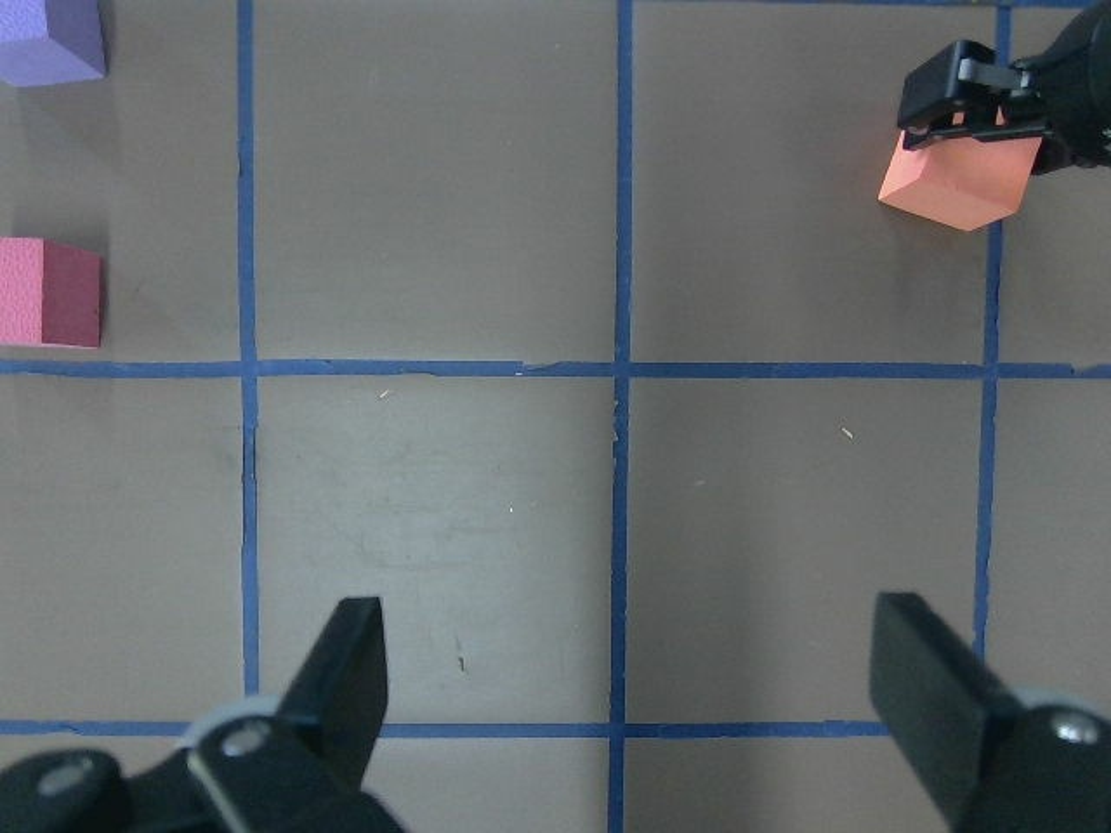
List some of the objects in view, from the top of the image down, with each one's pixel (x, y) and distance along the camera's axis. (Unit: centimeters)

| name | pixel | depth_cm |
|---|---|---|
| purple cube | [42, 42] | 45.7 |
| pink cube | [49, 290] | 47.0 |

